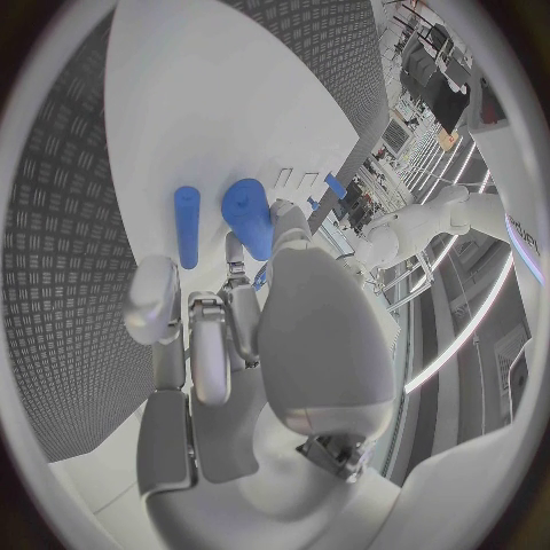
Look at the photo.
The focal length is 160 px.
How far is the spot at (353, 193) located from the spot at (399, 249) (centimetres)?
156 cm
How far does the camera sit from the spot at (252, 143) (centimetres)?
9 cm
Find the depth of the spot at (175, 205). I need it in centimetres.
7 cm
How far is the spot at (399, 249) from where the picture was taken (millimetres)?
306 mm
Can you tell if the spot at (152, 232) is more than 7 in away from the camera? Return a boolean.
false
